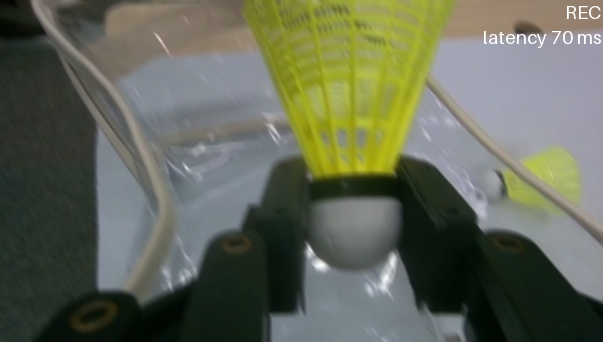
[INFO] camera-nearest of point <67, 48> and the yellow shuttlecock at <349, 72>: the yellow shuttlecock at <349, 72>
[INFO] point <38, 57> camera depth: 115.1cm
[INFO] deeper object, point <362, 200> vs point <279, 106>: point <279, 106>
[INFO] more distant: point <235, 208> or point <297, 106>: point <235, 208>
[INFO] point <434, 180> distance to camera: 9.0cm
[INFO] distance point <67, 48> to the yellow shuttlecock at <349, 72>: 13.8cm
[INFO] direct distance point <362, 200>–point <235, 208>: 23.8cm
